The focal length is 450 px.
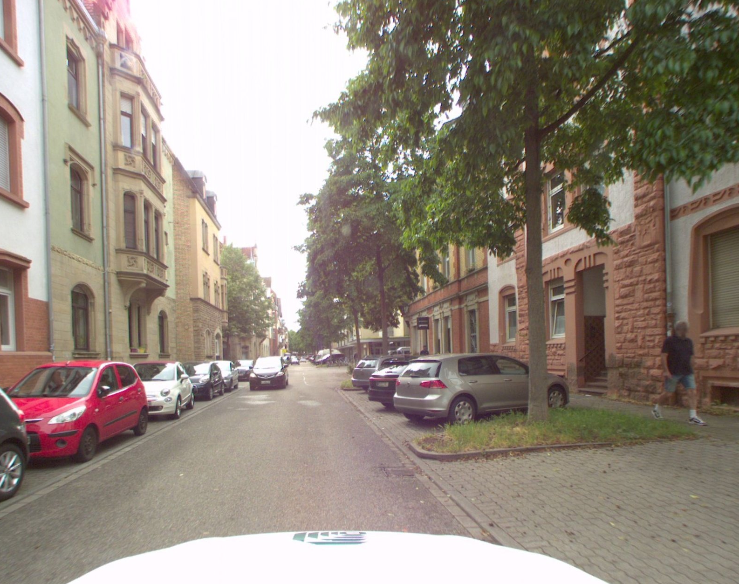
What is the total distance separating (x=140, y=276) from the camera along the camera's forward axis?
15.8 m

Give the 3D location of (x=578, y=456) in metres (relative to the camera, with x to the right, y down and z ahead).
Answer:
(2.77, 2.20, 6.12)

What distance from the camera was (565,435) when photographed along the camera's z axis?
7038 mm

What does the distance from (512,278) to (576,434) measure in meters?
11.9

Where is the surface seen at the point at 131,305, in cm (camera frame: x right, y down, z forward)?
(-937, 48, 1692)

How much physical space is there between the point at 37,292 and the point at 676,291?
1516 cm

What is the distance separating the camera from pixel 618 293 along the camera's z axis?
12.4m

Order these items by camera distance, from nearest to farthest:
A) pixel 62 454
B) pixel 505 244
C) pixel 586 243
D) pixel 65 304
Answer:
pixel 62 454 < pixel 505 244 < pixel 65 304 < pixel 586 243

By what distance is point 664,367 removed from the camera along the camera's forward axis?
849 centimetres

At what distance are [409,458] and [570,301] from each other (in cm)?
969

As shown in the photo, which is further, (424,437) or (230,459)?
(424,437)

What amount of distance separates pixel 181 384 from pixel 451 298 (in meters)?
16.7

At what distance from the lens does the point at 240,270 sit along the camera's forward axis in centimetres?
4981

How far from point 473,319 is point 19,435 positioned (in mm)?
20236

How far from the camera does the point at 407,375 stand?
31.4ft

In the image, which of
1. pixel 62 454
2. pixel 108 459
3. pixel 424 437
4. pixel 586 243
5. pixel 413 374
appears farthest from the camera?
pixel 586 243

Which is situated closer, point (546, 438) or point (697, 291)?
point (546, 438)

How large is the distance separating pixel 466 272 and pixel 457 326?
9.68ft

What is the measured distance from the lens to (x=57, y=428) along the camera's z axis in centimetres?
577

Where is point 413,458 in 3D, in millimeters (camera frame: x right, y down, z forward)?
(635, 2468, 6588)

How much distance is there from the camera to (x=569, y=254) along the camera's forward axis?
14.6 metres

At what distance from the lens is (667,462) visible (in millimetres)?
5723

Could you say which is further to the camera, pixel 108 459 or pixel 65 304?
pixel 65 304
